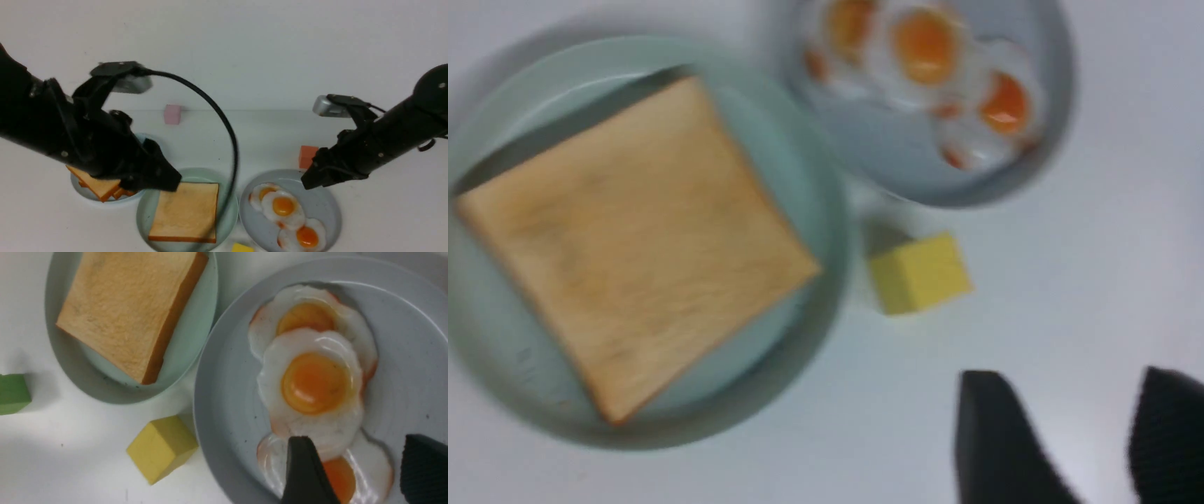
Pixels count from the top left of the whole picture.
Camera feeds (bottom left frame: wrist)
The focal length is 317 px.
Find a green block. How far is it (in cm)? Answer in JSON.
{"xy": [12, 393], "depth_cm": 33.8}
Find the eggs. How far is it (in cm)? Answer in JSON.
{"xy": [315, 381], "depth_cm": 20.1}
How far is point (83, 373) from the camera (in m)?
0.304
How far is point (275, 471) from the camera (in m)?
0.228
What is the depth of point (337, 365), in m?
0.200
